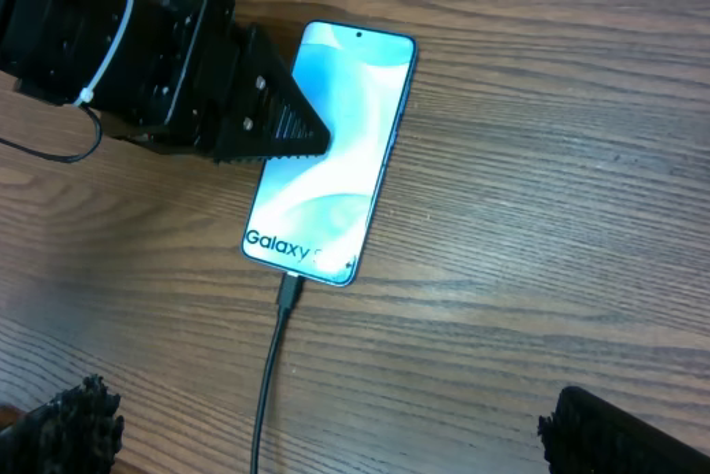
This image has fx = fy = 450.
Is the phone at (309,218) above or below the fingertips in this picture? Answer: above
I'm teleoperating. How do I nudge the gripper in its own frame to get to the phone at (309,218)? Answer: left: 2.1 cm / down: 2.9 cm / forward: 18.7 cm
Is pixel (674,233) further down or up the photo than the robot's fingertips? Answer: up
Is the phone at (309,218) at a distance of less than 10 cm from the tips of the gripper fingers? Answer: nope
